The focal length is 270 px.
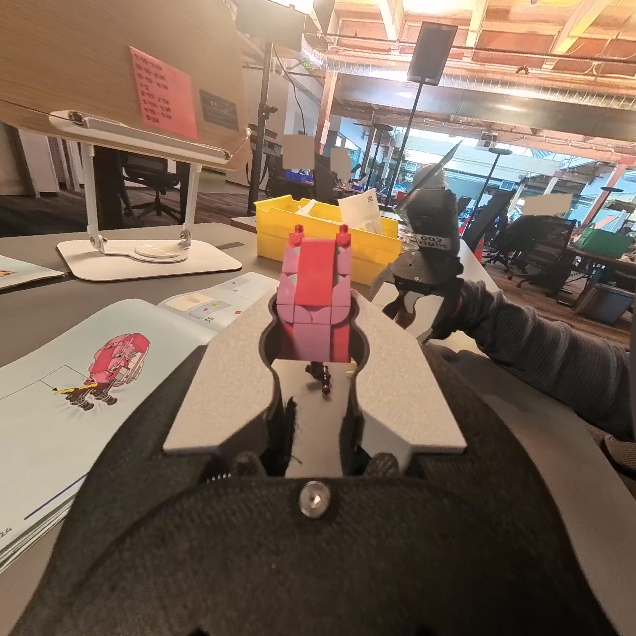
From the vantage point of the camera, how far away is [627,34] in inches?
147.27

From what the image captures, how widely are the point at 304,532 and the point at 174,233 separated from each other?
63.8 cm

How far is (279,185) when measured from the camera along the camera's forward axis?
409.1 centimetres

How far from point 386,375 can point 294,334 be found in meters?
0.046

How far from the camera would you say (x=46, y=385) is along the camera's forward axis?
18.3cm

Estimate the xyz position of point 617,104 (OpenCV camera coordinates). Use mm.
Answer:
(4427, -3163, 3947)

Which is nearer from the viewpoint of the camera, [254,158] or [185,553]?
[185,553]

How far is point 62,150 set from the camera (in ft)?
10.950

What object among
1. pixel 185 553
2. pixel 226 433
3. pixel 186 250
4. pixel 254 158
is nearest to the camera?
pixel 185 553

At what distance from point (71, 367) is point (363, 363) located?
222 millimetres

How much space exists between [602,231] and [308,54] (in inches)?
209.50

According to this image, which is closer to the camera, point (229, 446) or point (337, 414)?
point (229, 446)

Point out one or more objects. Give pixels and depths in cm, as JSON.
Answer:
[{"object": "open booklet", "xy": [103, 344], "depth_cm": 21.4}, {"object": "red-and-pink brick model", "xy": [315, 299], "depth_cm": 11.5}, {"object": "white stand", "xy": [148, 258], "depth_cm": 39.7}, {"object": "yellow bin", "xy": [371, 247], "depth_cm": 48.0}]

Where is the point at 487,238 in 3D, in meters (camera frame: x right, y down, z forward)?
(3.087, -1.437, 4.852)

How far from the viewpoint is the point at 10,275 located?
0.287 meters

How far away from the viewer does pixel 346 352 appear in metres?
0.116

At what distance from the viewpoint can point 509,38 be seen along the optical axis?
4256 mm

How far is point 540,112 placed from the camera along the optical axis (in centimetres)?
460.4
